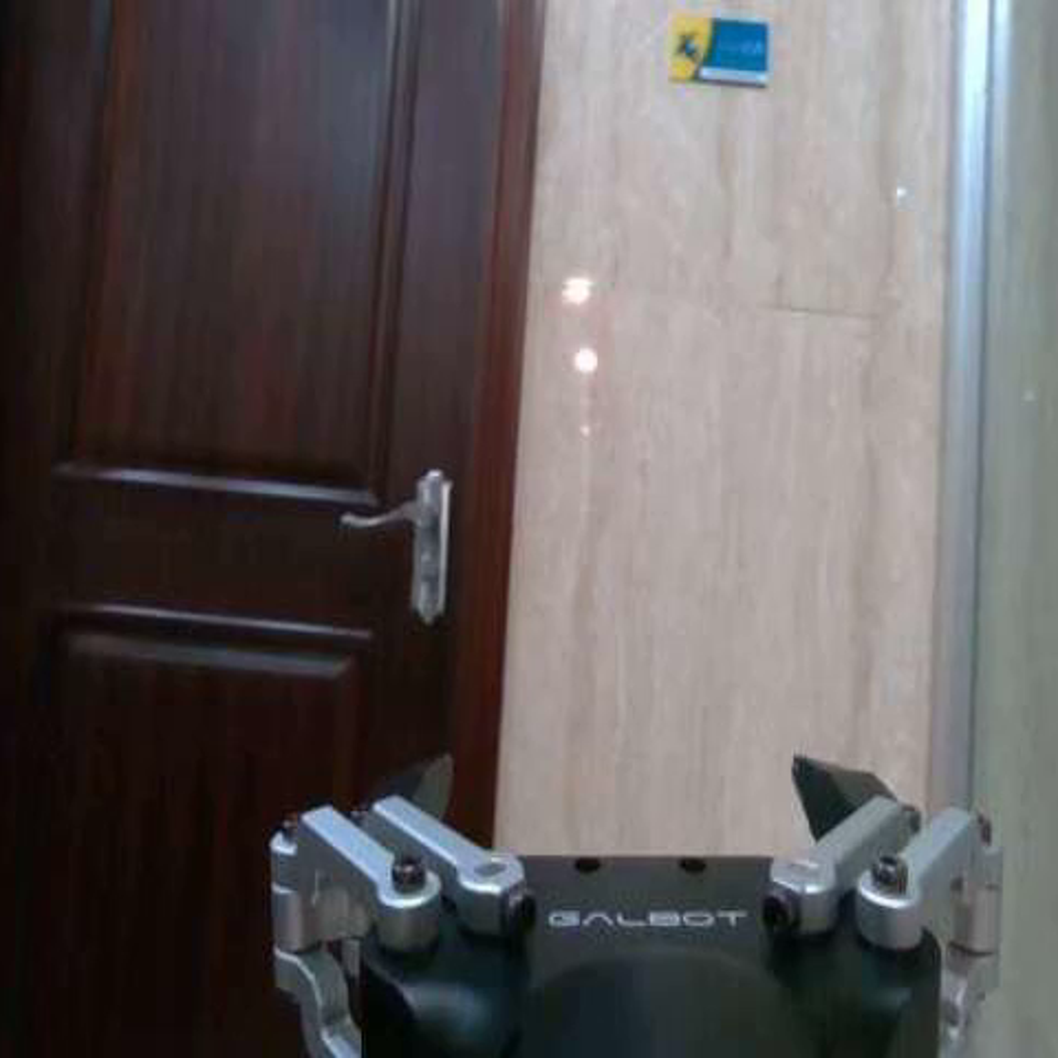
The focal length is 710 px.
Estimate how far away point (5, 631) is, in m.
0.962
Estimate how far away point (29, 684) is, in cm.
96.0
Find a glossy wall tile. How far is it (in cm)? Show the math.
Pixel: (585, 322)
Edge pixels: (520, 418), (938, 431)
Size in the image = √((938 − 520)² + (431 − 418)²) = 418 px
Actual size ≈ 51.4 cm
Distance = focal length × actual size ÷ size in the image = 710 × 51.4 ÷ 418 = 87.3 cm
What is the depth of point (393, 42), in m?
1.002
